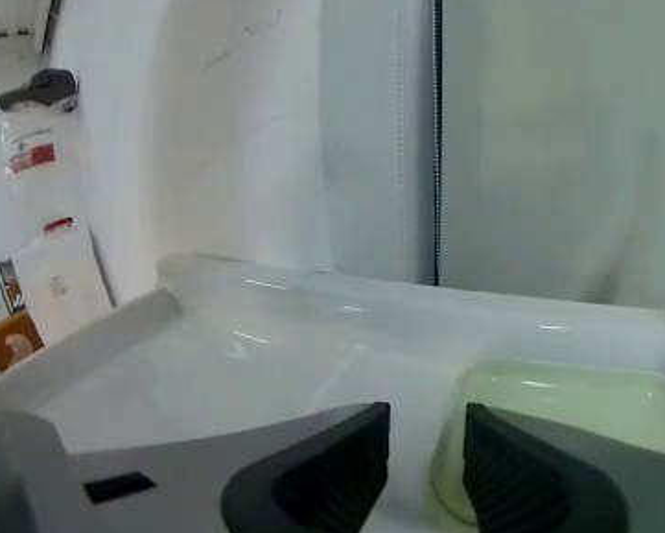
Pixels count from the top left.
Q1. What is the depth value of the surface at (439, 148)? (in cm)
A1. 27.8 cm

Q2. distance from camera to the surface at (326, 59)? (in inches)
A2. 6.7 in

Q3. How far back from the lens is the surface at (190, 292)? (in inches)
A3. 12.7 in

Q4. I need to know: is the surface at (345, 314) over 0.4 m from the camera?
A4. No

